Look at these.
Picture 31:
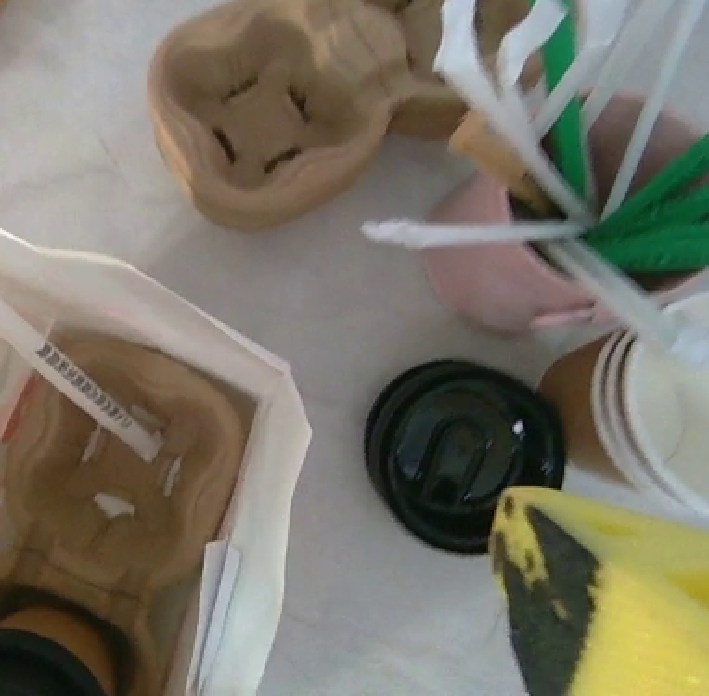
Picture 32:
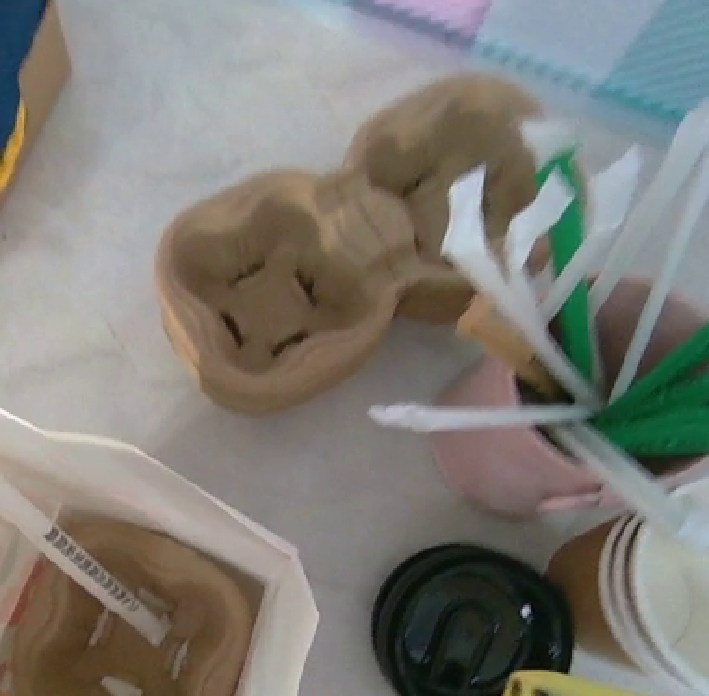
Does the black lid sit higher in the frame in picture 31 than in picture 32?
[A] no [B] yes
[B]
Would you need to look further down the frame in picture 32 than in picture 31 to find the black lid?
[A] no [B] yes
[B]
